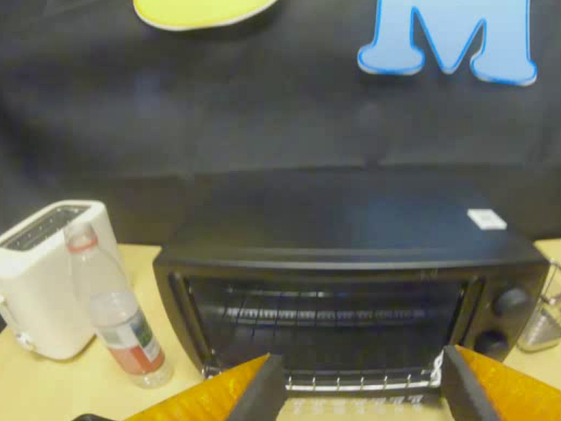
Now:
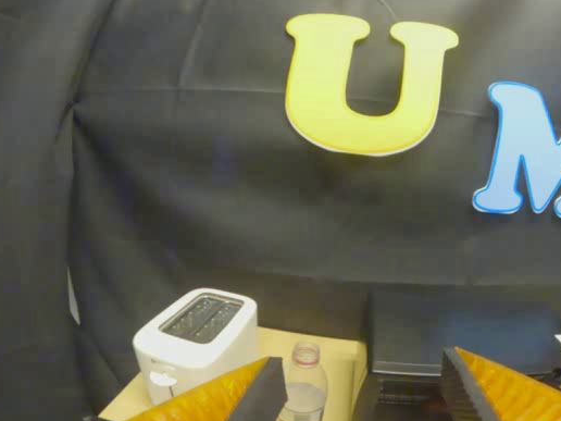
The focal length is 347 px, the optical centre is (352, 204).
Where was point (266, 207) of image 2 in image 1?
[125, 109]
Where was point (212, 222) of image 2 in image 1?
[81, 138]
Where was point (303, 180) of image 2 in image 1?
[156, 70]
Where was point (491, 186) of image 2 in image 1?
[380, 42]
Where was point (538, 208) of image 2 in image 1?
[448, 67]
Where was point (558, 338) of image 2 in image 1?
[472, 216]
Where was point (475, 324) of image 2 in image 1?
[345, 201]
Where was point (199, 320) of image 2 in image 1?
[41, 233]
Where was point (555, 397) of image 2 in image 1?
on the gripper
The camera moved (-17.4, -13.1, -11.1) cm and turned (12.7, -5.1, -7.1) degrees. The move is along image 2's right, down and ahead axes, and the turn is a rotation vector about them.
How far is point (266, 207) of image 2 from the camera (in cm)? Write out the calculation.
Same point in image 1: (125, 109)
Lens distortion: too large to triangulate
Depth ≈ 70.8 cm
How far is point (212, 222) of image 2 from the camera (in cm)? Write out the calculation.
Same point in image 1: (81, 138)
Lens distortion: too large to triangulate
Depth ≈ 71.1 cm
